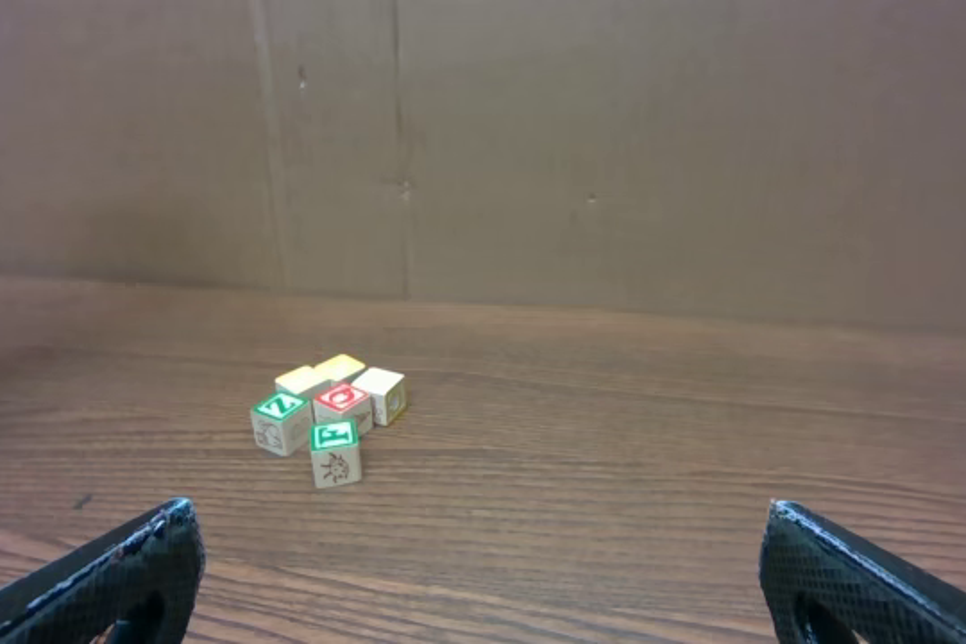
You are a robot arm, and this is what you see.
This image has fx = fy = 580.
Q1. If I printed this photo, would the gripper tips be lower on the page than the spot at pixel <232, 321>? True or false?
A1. True.

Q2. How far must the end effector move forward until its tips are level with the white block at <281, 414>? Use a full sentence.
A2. Looking down the gripper's axis, the fingertips are behind the white block at <281, 414> by 0.260 meters.

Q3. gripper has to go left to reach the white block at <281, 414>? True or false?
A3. true

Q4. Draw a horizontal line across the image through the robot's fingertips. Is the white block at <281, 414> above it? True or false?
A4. True.

